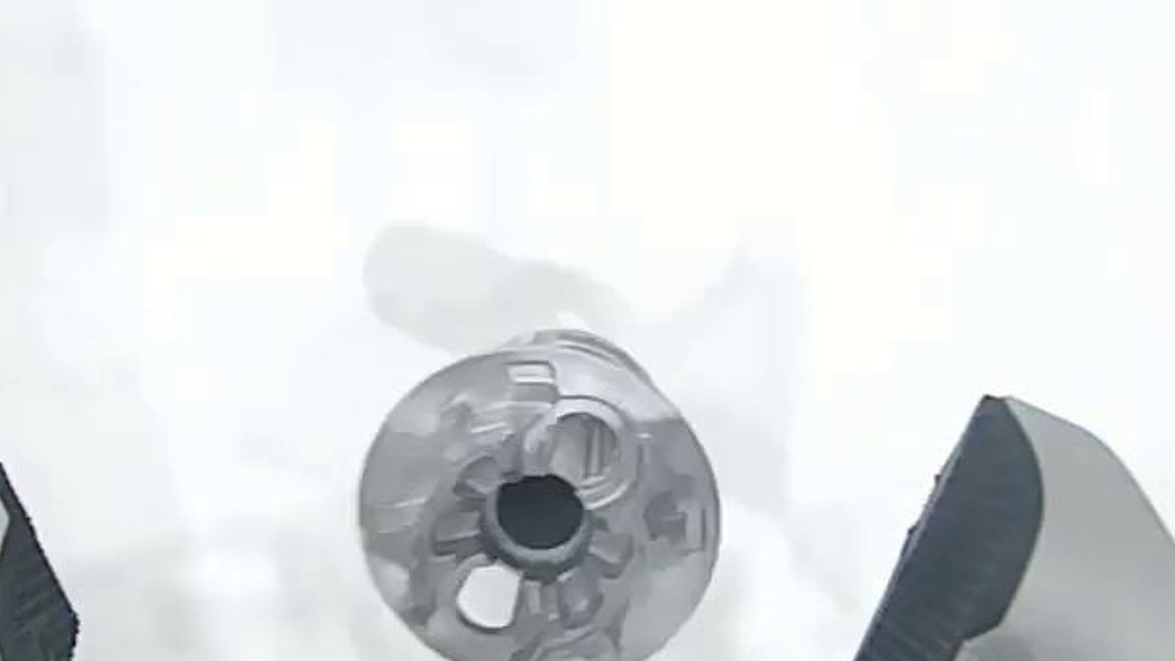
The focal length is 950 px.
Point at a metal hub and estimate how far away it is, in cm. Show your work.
Location: (538, 534)
Endpoints: (383, 594), (695, 438)
Span in pixels = √((695 − 383)² + (594 − 438)²) = 349 px
True span ≈ 5.6 cm
Distance = focal length × true span ÷ span in pixels = 950 × 5.6 ÷ 349 = 15.2 cm
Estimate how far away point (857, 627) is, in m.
0.21
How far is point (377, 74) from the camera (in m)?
0.19
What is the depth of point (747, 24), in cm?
17.8
